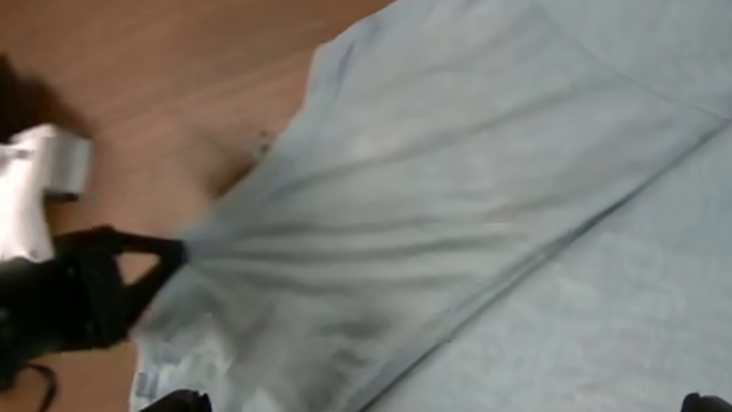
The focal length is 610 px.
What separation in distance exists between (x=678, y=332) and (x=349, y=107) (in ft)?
0.779

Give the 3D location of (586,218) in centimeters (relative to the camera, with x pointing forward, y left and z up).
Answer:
(32.2, -12.2, -0.7)

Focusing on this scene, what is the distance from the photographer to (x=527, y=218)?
33.9 cm

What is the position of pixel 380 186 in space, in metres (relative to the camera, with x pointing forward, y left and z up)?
(0.384, -0.010, 0.012)

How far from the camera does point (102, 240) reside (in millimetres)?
365

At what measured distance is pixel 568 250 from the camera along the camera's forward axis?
1.073 ft

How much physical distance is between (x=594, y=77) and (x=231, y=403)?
1.049 feet

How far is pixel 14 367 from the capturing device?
1.116ft

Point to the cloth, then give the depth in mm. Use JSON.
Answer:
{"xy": [603, 238], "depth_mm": 318}

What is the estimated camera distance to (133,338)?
478 mm

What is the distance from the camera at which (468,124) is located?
0.358 metres

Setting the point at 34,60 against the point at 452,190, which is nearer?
the point at 452,190

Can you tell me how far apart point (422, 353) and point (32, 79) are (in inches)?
16.06

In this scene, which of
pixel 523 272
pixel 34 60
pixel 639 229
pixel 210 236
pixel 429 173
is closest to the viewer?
pixel 639 229

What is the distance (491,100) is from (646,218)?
11.1 centimetres

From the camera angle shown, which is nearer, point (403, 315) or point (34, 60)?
point (403, 315)

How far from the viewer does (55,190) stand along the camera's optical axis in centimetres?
36.8

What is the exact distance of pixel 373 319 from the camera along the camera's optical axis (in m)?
0.383
